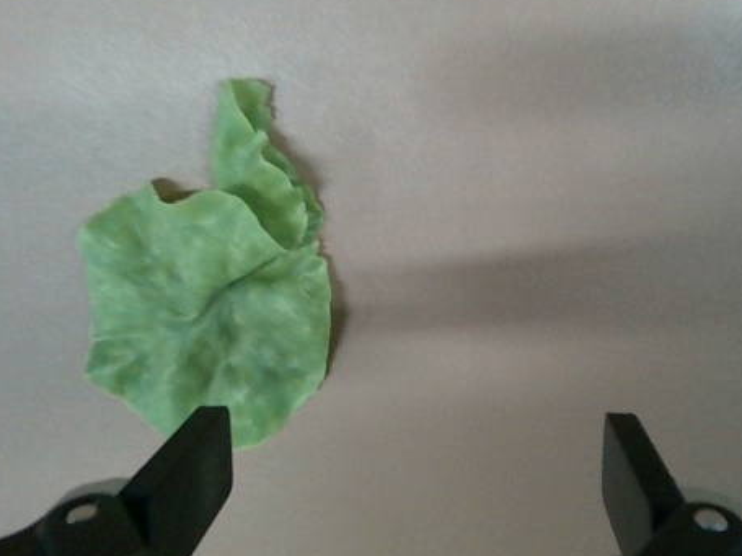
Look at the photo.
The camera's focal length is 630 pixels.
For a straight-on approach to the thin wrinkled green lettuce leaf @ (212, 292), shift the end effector 8.4 centimeters left and 2.1 centimeters up.
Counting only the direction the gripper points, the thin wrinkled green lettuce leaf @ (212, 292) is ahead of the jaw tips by 7.9 centimeters.
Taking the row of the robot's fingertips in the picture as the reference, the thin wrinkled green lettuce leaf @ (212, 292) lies above it.
